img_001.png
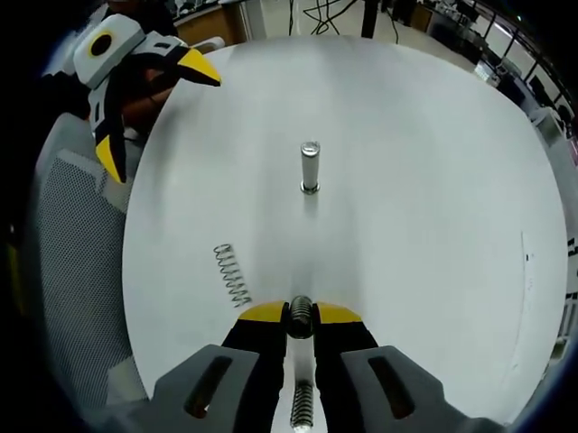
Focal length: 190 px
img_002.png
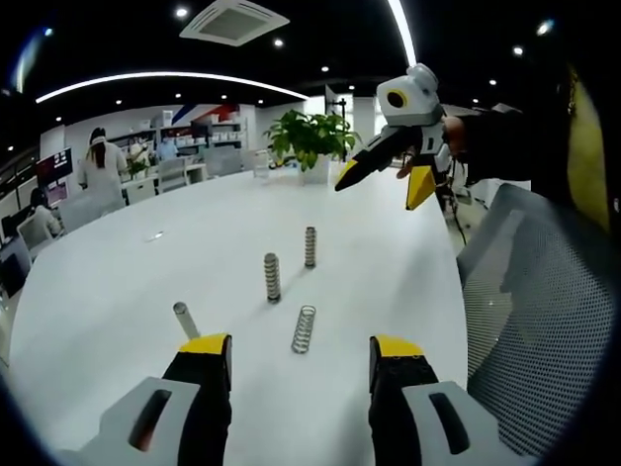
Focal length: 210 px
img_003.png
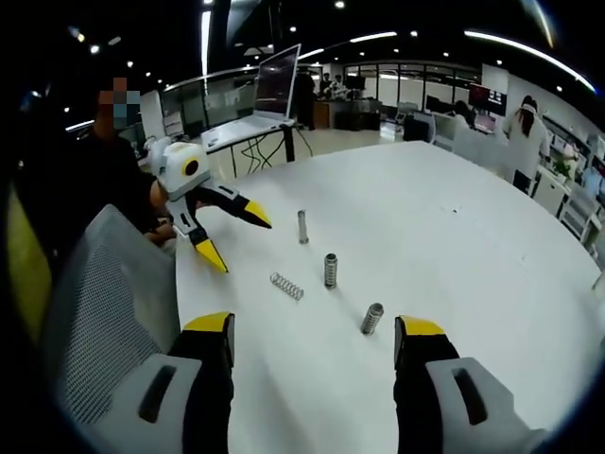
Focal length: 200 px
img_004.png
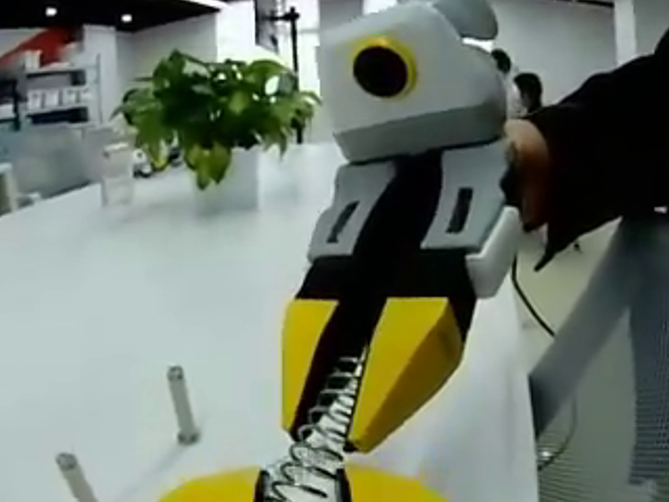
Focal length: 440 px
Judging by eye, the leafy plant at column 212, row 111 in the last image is 761 mm from the camera.
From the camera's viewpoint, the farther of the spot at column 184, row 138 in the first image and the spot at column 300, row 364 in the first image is the spot at column 184, row 138 in the first image.
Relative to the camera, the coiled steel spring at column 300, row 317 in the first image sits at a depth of 97 mm.
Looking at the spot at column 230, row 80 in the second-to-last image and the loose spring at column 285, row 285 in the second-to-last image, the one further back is the spot at column 230, row 80 in the second-to-last image.
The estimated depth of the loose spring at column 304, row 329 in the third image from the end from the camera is 183 mm.
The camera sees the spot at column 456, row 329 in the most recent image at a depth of 131 mm.
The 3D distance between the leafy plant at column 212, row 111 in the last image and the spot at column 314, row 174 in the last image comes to 502 mm.
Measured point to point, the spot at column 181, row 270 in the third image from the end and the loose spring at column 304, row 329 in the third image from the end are 214 mm apart.
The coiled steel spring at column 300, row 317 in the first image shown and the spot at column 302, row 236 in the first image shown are 72 mm apart.
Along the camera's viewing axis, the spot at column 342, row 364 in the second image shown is 151 mm out.
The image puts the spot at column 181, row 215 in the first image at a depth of 170 mm.
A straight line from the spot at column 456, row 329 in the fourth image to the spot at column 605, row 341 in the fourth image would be 215 mm long.
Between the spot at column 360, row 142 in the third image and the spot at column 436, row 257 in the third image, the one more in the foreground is the spot at column 436, row 257 in the third image.
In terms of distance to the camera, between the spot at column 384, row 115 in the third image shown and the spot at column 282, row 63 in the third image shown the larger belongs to the spot at column 384, row 115 in the third image shown.
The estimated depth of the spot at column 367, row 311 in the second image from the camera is 210 mm.
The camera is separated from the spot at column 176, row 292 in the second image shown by 227 mm.
